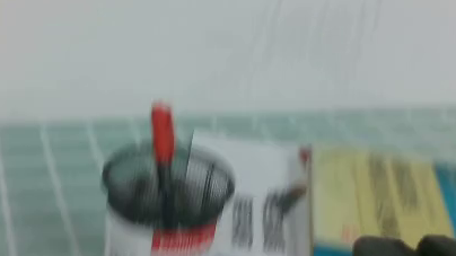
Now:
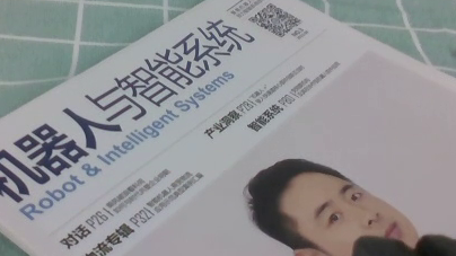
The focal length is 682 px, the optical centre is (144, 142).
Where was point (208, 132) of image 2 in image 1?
out of view
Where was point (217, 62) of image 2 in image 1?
out of view
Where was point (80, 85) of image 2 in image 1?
out of view
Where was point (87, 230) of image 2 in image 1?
out of view
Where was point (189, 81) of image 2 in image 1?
out of view
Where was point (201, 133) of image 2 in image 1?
out of view
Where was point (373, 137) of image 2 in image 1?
out of view
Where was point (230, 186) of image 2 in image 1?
out of view
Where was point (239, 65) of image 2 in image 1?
out of view
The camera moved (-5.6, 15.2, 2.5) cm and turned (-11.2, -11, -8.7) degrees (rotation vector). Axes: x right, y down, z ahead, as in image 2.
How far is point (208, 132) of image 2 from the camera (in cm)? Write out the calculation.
Same point in image 1: out of view, so can't triangulate
Estimated depth ≈ 28.1 cm
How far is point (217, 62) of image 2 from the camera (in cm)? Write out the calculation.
Same point in image 1: out of view, so can't triangulate
Estimated depth ≈ 32.0 cm
